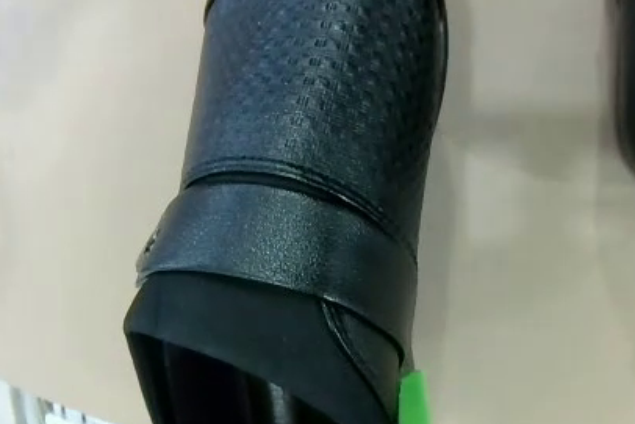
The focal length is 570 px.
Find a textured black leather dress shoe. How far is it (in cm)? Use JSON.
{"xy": [274, 309], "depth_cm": 11.2}
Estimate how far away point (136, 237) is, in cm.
30.1
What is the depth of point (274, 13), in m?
0.14
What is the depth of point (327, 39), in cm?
13.0
